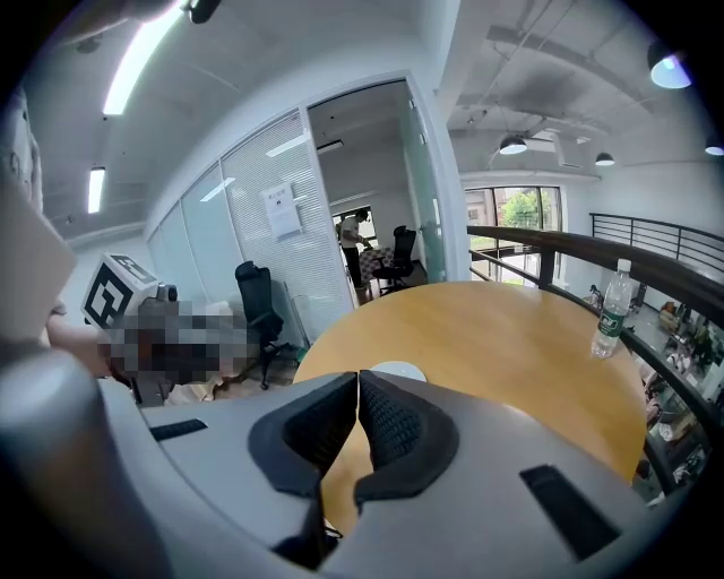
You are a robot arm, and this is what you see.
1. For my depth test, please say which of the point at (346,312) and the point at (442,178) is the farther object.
the point at (346,312)
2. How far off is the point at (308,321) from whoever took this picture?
~1.75 metres
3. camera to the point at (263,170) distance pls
~1.32 metres
